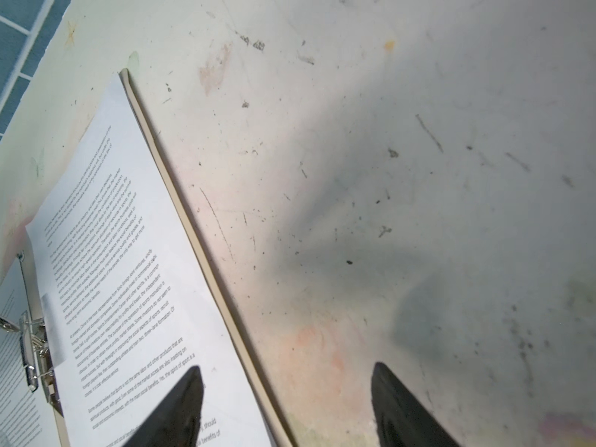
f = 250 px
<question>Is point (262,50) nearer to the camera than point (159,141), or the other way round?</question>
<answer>point (262,50)</answer>
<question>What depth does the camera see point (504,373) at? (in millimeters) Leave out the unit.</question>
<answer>92</answer>
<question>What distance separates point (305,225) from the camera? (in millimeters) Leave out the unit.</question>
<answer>129</answer>
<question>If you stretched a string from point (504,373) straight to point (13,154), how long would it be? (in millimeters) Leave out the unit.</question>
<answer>541</answer>
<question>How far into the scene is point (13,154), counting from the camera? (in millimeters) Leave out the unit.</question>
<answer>325</answer>
